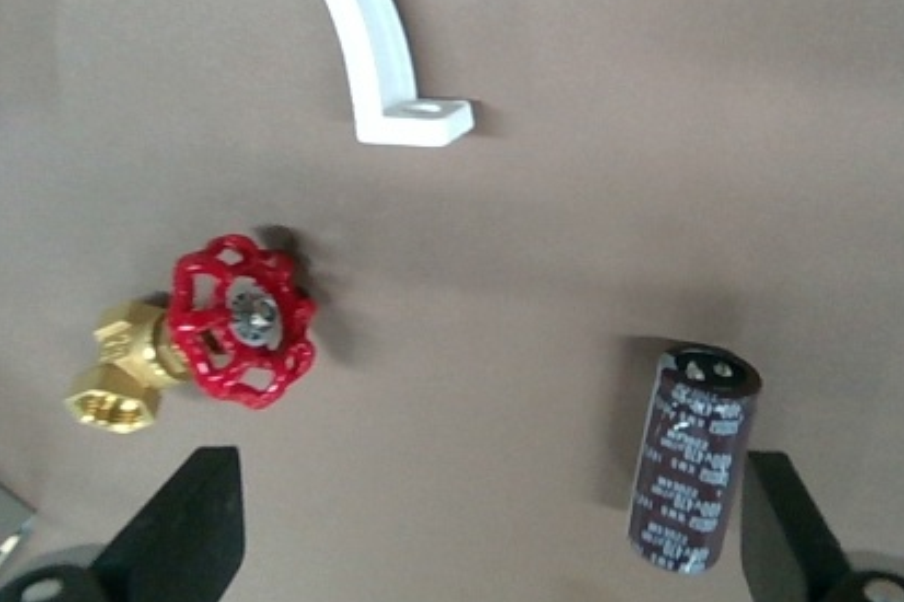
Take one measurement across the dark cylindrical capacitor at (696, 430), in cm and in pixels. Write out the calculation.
Physical size ≈ 6.6 cm
Opposite edges: (670, 569), (713, 348)
Size in pixels = √((713 - 670)² + (569 - 348)²) = 225 px
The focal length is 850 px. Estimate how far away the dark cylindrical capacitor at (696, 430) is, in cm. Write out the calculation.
Distance = focal length × physical size / size in pixels = 850 × 6.6 / 225 = 24.9 cm
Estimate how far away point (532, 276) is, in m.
0.264
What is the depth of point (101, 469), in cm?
31.1
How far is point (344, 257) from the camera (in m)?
0.272
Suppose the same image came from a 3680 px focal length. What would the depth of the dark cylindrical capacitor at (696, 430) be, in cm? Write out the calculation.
Distance = focal length × physical size / size in pixels = 3680 × 6.6 / 225 = 107.9 cm
